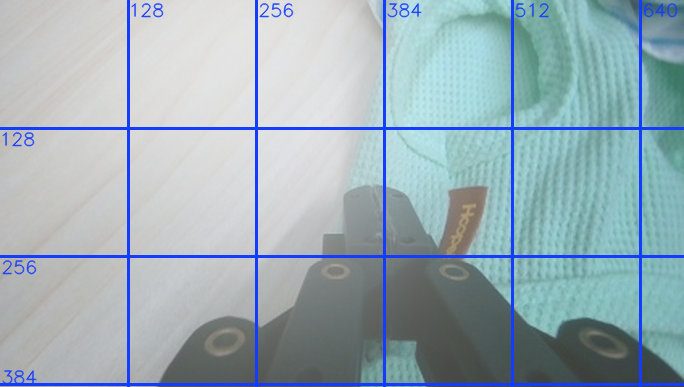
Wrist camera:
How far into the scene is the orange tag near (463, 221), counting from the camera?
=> 99 millimetres
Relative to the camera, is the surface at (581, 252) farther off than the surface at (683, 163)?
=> No
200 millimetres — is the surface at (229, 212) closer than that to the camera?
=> Yes
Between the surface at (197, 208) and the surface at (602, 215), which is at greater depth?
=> The surface at (197, 208)
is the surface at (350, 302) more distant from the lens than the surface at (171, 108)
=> No
